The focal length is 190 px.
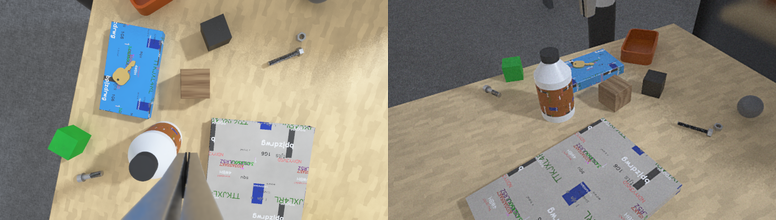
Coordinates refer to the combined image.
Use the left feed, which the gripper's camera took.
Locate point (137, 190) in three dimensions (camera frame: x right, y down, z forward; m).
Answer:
(-0.104, 0.148, 0.349)

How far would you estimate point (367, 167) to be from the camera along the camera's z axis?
32.8 centimetres

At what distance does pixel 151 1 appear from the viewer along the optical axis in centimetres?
28.6

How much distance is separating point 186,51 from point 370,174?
1.256ft

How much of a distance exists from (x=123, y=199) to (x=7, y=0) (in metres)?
1.590

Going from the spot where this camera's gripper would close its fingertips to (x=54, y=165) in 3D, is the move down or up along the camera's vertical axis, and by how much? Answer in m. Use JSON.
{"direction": "down", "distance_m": 0.337}

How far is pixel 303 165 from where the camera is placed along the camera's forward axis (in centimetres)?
31.5

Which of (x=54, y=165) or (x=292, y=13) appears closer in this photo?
(x=292, y=13)

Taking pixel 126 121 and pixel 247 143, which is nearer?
pixel 247 143

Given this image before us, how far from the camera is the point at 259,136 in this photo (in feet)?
1.025

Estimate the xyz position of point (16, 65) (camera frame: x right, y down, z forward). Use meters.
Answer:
(-1.162, -0.291, 1.237)

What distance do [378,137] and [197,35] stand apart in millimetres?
350

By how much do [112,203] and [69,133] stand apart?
0.497 ft

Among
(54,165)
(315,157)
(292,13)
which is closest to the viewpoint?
(292,13)

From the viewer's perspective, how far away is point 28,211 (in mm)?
1346

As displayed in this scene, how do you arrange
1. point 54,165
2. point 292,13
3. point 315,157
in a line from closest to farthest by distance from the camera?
1. point 292,13
2. point 315,157
3. point 54,165

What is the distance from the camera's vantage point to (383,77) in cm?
31.1

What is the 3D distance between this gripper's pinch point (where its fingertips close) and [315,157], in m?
0.291

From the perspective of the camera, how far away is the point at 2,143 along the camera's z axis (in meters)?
1.299

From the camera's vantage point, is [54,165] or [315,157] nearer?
[315,157]

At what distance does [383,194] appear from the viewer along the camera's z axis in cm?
33.2

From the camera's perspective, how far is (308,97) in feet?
1.049

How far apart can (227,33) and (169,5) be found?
11.2 cm

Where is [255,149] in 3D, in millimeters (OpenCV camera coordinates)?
(103, 65, 315)

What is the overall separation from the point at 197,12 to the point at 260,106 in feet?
0.617

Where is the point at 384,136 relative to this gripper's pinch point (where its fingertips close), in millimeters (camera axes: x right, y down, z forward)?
(327, 7, 182)

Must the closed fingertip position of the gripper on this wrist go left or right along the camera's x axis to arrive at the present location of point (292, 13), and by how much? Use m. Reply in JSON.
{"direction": "right", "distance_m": 0.164}
